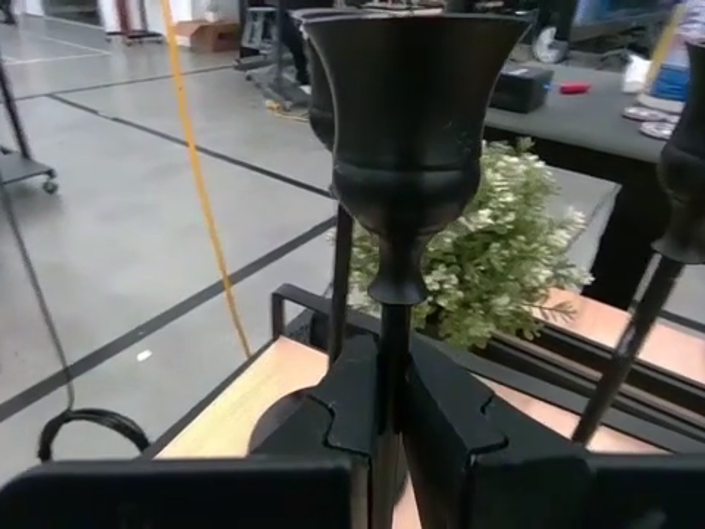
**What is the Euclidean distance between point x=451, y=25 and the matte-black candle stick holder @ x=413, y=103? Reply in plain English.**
It's about 1.1 cm.

